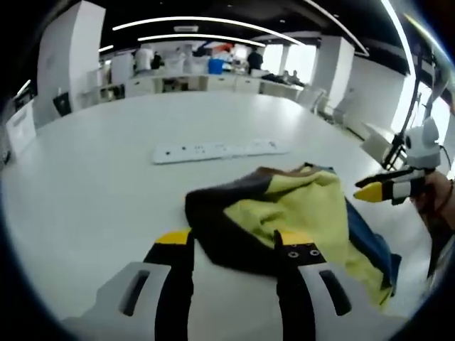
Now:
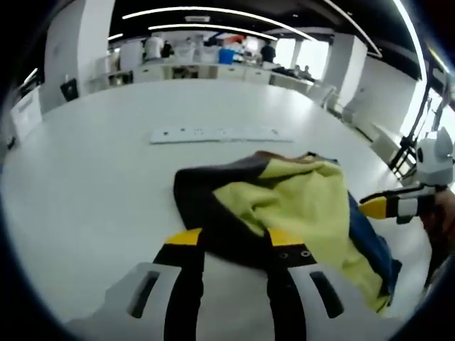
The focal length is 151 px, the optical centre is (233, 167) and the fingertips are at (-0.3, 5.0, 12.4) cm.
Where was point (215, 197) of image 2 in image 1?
[226, 216]
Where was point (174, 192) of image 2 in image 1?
[186, 214]
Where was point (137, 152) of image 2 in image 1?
[141, 173]
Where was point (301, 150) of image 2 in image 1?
[297, 161]
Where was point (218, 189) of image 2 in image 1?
[228, 208]
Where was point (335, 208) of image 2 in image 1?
[335, 214]
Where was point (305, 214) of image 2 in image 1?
[308, 223]
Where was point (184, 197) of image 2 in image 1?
[197, 217]
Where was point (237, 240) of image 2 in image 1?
[247, 252]
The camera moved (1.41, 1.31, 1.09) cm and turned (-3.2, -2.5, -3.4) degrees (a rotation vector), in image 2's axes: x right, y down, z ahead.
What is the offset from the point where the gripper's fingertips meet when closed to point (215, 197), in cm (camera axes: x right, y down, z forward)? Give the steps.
In image 1: (226, 216)
Lens distortion: small
With the camera's turn undone = (226, 216) rotated by (3.2, 2.5, 3.4) degrees = (230, 206)
Disparity in x = 230 - 215 = 15 px
Pixels from centre = 230 - 233 = -3 px
Depth = (focal length * move right - pixels from centre * move ahead) / disparity = (151 * 1.41 - (-3) * 1.09) / 15 = (212.91 - (-3.27)) / 15 = 216.18 / 15 = 14.4 cm
Right of the camera = (x - centre x) * depth / focal length = (215 - 233) * 14.4 / 151 = -1.7 cm
Down from the camera = (y - centre y) * depth / focal length = (197 - 167) * 14.4 / 151 = 2.9 cm
Offset = (right, down, depth) - fingertips = (-1.7, 2.9, 14.4) - (-0.3, 5.0, 12.4) = (-1.4, -2.1, 2.0) cm
Would closing now pinch that exact spot? no
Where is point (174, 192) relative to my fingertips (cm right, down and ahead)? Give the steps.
In image 1: (186, 214)
Lens distortion: small
With the camera's turn undone = (186, 214) rotated by (3.2, 2.5, 3.4) degrees = (191, 202)
Disparity in x = 191 - 174 = 17 px
Pixels from centre = 191 - 233 = -42 px
Depth = (focal length * move right - pixels from centre * move ahead) / disparity = (151 * 1.41 - (-42) * 1.09) / 17 = (212.91 - (-45.78)) / 17 = 258.69 / 17 = 15.2 cm
Right of the camera ~ -6.3 cm
Down from the camera ~ 2.8 cm
Offset = (right, down, depth) - fingertips = (-6.3, 2.8, 15.2) - (-0.3, 5.0, 12.4) = (-6.0, -2.2, 2.8) cm
Would closing now pinch that exact spot? no
